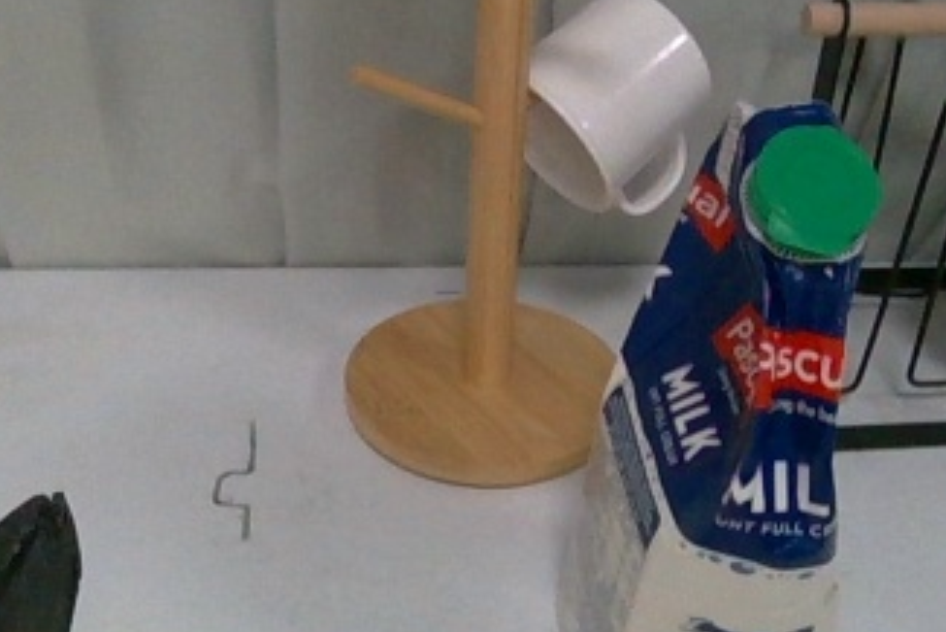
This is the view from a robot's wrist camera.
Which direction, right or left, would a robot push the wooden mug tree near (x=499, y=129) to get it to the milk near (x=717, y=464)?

Right

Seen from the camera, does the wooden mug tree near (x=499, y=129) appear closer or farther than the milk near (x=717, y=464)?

Farther

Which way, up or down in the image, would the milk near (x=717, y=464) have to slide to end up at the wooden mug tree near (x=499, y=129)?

Up

